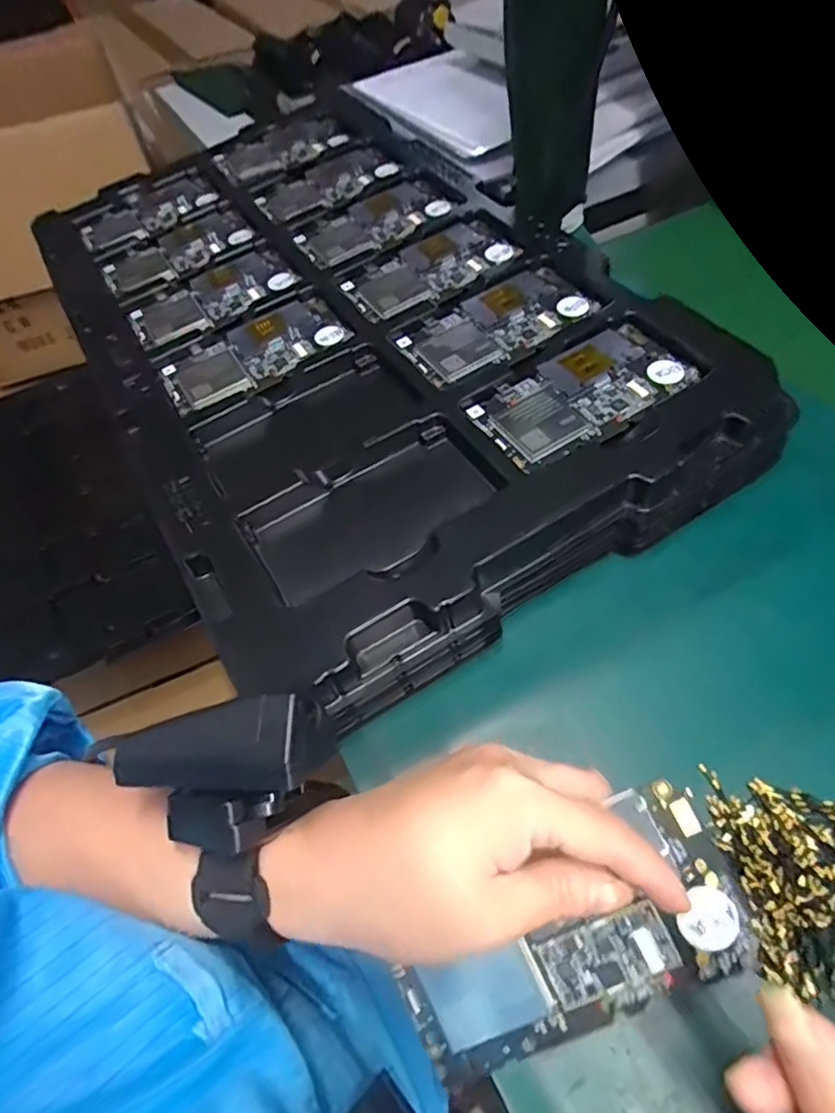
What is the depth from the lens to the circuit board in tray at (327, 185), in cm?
53.2
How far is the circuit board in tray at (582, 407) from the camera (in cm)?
35.2
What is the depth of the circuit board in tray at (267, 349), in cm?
41.5
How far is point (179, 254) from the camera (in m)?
0.505
